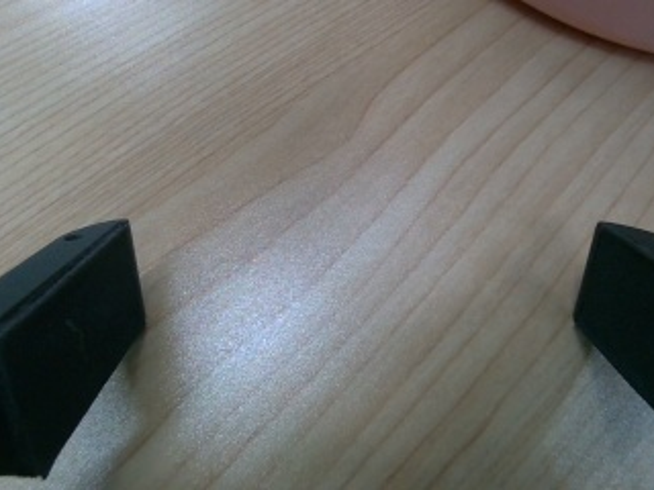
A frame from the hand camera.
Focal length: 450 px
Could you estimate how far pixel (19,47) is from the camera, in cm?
12.8 cm.
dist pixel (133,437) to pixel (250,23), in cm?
11.5 cm.
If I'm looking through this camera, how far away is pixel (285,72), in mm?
126 mm.
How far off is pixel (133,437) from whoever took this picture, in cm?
8.9 cm.
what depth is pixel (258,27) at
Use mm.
132 mm.
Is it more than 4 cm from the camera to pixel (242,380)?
Yes.
